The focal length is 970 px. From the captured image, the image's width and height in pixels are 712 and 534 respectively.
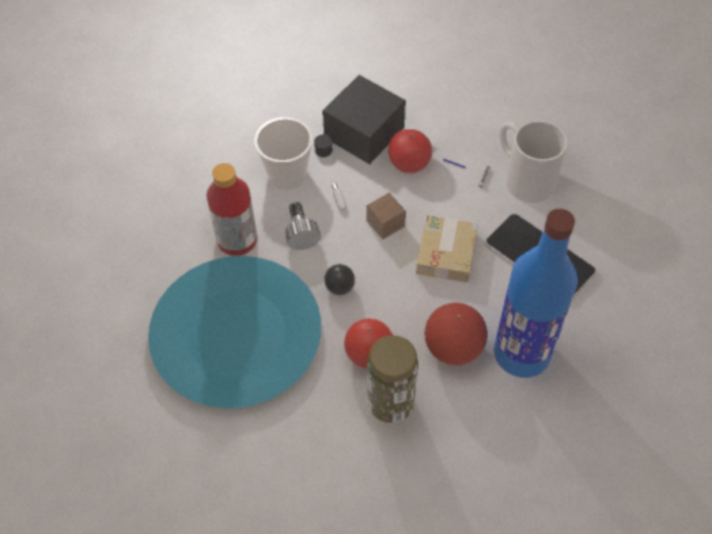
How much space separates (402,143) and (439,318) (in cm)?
29.7

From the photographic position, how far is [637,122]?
148.6 centimetres

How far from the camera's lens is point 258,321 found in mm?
1303

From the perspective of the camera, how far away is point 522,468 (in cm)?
119.4

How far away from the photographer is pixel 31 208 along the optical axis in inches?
55.58

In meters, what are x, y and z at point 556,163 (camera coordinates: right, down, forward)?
(0.276, -0.142, 1.342)

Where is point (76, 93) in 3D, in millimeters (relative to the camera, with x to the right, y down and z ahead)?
(-440, -274, 1531)

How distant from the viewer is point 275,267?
133.6 cm

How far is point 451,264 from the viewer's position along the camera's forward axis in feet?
4.335

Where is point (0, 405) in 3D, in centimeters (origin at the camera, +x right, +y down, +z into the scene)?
(-45.5, 17.8, 124.6)

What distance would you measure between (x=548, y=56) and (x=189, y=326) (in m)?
0.724

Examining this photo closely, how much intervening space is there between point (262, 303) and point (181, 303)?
0.110m

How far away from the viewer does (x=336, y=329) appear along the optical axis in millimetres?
1300

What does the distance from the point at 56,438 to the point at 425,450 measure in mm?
463

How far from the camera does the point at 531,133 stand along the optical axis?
138.4cm

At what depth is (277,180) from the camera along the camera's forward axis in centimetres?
140.1

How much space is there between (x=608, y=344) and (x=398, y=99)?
1.521 feet

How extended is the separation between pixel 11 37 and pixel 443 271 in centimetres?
83.2
